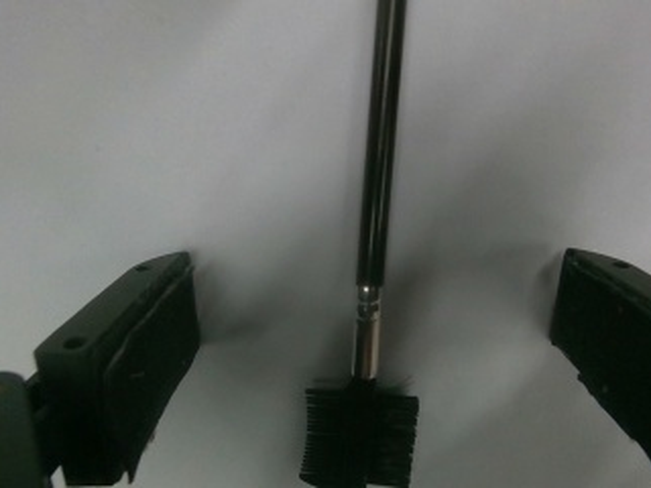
The camera sees the thin brush seen at [375, 204] at a depth of 0.095 metres.
A straight line from the spot at [86, 468] to the thin brush seen at [375, 204] would be 0.068 metres long.
From the viewpoint of this photo, the spot at [114, 90] is 0.092 metres away.
The distance between the lens and the spot at [253, 66] is 0.091 metres.
Ranking the spot at [475, 297] and the spot at [86, 468] by depth, the farther comes out as the spot at [475, 297].
